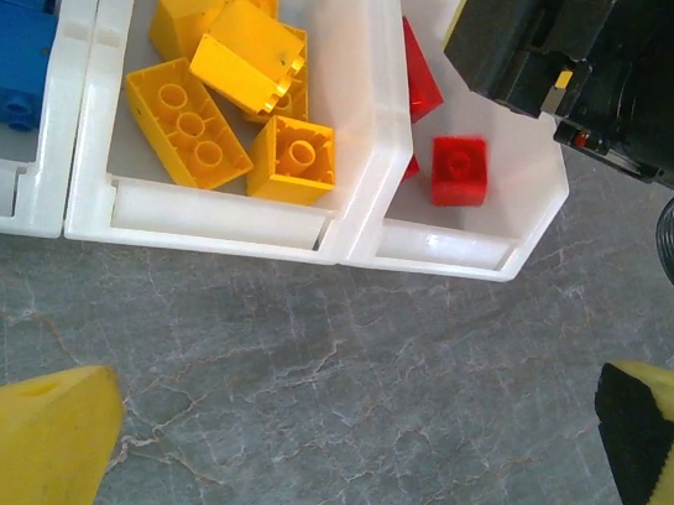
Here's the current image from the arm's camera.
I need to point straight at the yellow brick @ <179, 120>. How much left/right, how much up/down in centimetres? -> 8.2 cm left, then 1.1 cm up
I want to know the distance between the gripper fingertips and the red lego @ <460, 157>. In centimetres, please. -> about 22.6 cm
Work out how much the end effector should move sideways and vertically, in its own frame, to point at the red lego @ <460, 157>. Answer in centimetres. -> 6.4 cm right, then 3.0 cm down
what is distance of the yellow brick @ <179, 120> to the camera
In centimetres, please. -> about 22.6 cm
